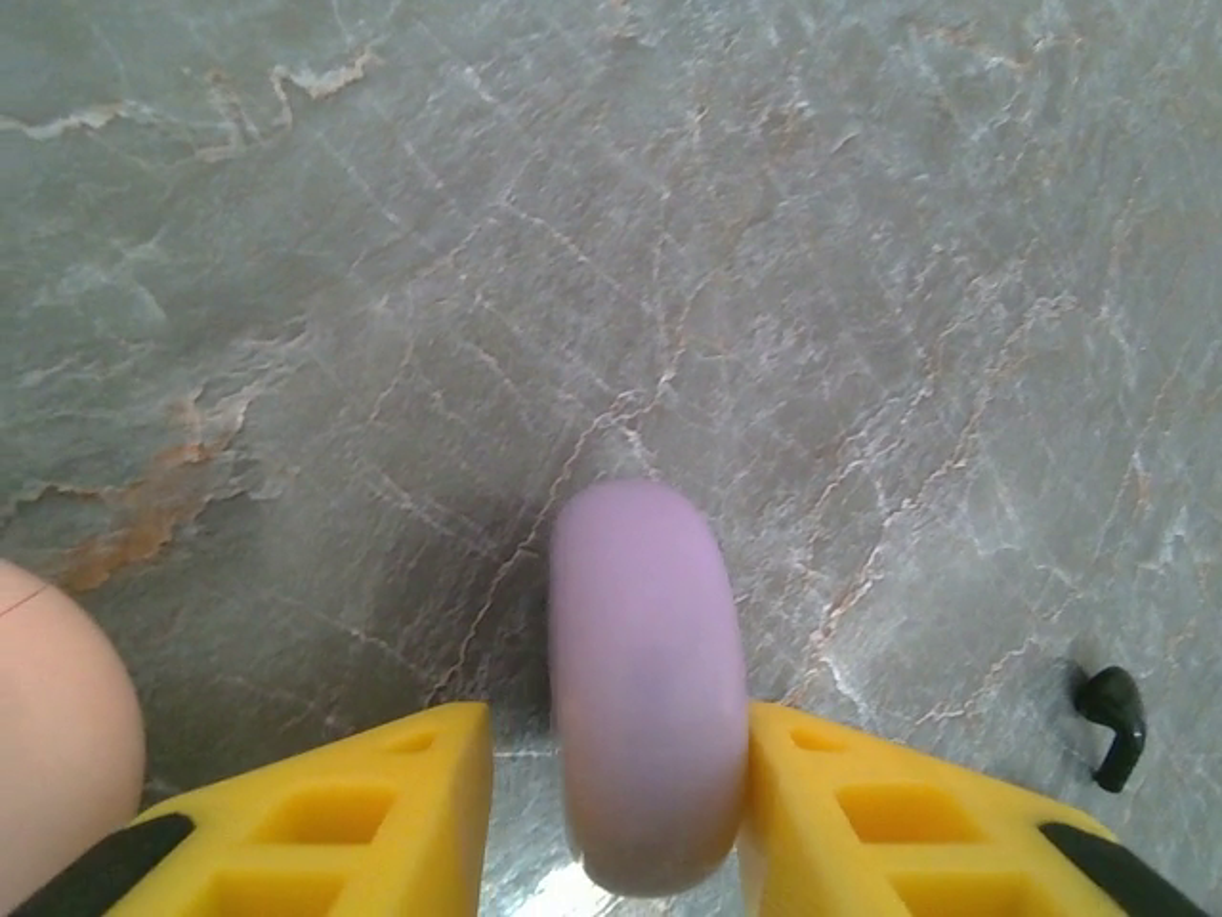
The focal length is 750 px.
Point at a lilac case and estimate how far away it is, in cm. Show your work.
Pixel: (646, 669)
Edge pixels: (552, 694), (745, 682)
Span in the image = √((745 - 552)² + (694 - 682)²) = 193 px
Actual span ≈ 1.9 cm
Distance = focal length · actual span / span in the image = 750 · 1.9 / 193 = 7.4 cm
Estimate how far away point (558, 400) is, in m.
0.120
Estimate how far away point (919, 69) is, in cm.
17.7
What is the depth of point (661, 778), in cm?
6.9
